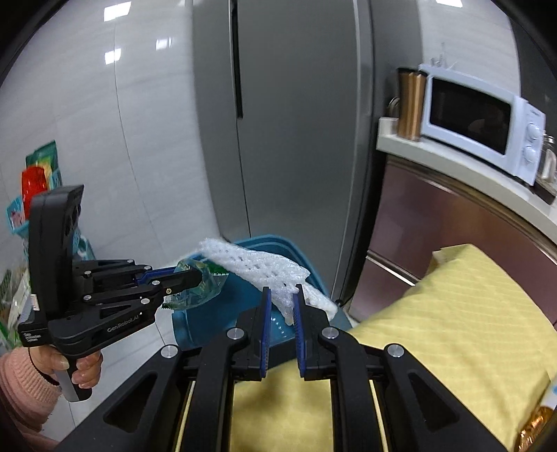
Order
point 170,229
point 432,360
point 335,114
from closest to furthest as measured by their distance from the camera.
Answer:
1. point 432,360
2. point 335,114
3. point 170,229

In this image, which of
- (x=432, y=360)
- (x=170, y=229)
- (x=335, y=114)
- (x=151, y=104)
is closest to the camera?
(x=432, y=360)

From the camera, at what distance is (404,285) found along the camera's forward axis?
23.52 inches

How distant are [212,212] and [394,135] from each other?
1.192m

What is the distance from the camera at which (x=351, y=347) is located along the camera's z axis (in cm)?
6.6

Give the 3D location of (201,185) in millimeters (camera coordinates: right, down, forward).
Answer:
(-483, -338, 1224)

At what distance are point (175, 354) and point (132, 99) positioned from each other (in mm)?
1194

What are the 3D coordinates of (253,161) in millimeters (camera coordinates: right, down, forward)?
(-100, -303, 782)

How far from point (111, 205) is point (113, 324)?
115.2cm

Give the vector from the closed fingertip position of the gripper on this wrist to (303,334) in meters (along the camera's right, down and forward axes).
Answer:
(0.008, 0.000, -0.051)

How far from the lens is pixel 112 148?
75.1 centimetres

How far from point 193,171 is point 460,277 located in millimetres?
1282

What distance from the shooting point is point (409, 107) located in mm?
388

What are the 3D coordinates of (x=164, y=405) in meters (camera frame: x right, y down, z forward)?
(-0.034, 0.048, 0.041)

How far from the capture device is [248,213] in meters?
1.012

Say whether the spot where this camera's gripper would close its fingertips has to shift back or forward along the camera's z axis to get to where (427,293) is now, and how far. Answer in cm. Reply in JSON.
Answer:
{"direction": "forward", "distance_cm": 5.6}

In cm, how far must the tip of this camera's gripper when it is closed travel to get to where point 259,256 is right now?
3.7

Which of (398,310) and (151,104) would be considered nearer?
(398,310)

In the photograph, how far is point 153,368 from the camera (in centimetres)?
5.3

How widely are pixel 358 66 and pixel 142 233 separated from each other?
129.8cm

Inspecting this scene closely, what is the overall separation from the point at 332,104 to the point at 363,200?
0.295 meters

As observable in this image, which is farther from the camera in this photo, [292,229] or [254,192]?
[254,192]

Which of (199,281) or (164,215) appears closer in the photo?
(199,281)

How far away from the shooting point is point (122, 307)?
113mm

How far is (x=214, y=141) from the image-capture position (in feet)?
3.125

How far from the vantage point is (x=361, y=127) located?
0.425 m

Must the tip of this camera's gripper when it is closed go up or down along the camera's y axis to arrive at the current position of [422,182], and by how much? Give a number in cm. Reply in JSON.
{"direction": "up", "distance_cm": 18.1}
